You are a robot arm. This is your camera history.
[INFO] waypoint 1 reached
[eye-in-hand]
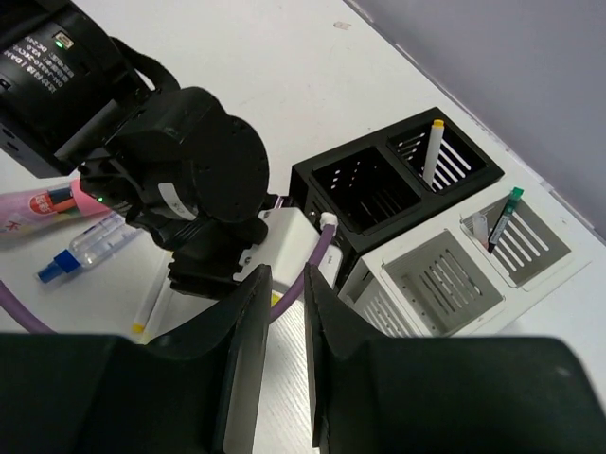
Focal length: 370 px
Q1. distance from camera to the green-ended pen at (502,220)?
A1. 363 millimetres

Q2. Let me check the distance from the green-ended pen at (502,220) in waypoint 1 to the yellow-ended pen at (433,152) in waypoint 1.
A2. 104 millimetres

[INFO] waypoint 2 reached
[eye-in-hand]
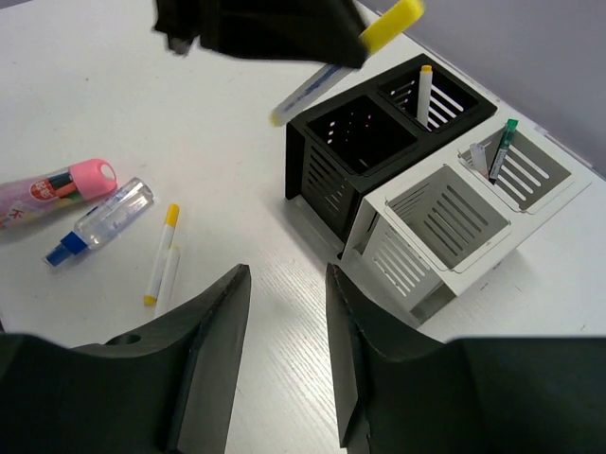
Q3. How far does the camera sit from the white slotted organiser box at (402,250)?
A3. 322 millimetres

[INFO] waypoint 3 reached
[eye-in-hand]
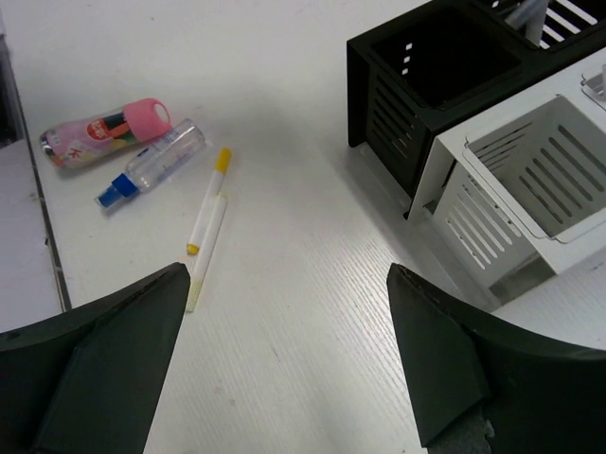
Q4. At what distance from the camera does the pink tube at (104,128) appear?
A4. 399 millimetres

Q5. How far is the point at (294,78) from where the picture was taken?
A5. 447 millimetres

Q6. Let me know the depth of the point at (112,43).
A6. 517 millimetres

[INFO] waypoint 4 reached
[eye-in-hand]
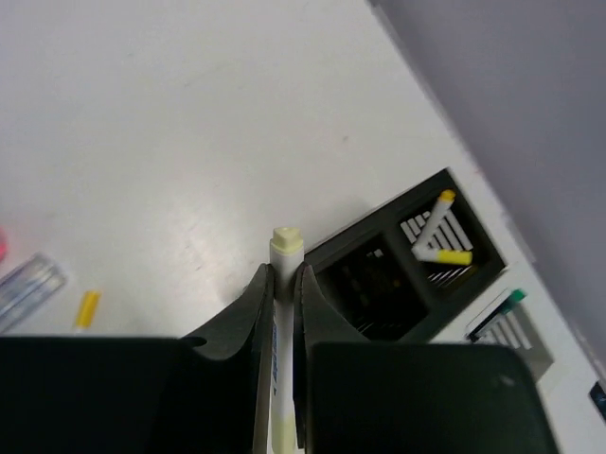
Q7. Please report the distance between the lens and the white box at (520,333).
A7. 349 millimetres

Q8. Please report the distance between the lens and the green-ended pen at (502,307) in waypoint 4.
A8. 335 millimetres

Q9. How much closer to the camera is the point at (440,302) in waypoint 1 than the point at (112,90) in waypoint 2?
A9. 157 millimetres

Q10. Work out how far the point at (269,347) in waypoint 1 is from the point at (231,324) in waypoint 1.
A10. 315 millimetres

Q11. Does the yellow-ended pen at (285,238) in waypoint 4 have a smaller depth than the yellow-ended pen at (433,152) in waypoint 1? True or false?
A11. true

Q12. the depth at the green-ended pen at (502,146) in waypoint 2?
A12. 362 millimetres

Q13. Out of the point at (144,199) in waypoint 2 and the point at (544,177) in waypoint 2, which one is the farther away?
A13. the point at (144,199) in waypoint 2

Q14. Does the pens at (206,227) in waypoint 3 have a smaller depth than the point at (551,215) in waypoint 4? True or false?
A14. true

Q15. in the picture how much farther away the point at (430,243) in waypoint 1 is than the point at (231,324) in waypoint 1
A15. 251 millimetres

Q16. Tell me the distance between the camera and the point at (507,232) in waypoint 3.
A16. 230 millimetres

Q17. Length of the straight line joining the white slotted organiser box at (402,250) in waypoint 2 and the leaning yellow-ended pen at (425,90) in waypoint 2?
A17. 198 millimetres

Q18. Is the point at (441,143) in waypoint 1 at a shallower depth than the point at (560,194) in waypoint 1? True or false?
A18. true

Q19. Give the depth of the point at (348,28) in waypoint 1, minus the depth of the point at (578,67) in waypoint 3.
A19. 446 millimetres

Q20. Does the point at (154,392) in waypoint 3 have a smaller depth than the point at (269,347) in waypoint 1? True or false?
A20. true

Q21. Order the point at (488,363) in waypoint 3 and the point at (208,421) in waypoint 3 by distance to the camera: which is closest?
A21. the point at (488,363) in waypoint 3

